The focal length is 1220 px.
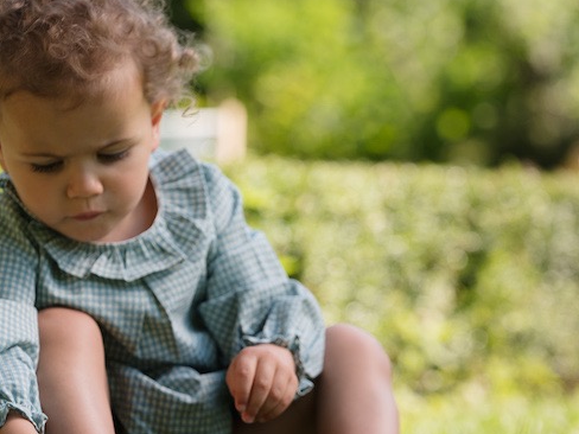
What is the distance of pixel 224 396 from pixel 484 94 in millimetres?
10685

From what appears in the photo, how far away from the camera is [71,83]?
7.99ft

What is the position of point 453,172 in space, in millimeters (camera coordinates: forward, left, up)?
(5574, -751, 204)

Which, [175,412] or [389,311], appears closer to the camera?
[175,412]

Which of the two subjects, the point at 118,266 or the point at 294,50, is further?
the point at 294,50

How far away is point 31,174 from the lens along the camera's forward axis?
2492mm

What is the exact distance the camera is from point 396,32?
14.1 metres

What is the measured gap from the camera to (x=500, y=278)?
559 cm

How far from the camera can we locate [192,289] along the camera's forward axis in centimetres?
270

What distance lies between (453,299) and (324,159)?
6459 millimetres

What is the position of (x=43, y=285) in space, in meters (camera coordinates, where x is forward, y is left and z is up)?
(2.55, 0.51, -0.14)

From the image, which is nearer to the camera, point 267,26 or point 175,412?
point 175,412

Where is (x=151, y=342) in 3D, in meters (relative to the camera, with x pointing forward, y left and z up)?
(2.63, 0.29, -0.27)

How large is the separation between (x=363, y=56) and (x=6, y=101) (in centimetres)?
1074

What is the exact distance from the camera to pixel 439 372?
18.2 ft

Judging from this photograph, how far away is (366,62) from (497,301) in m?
7.61

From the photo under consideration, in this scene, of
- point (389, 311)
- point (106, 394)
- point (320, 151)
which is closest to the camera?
point (106, 394)

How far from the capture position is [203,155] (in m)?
4.83

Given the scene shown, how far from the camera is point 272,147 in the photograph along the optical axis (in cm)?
1205

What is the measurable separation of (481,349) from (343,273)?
93 cm

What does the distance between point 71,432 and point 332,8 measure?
11.0m

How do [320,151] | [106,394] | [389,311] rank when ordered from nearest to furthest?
[106,394] < [389,311] < [320,151]

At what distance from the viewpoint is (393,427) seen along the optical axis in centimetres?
255
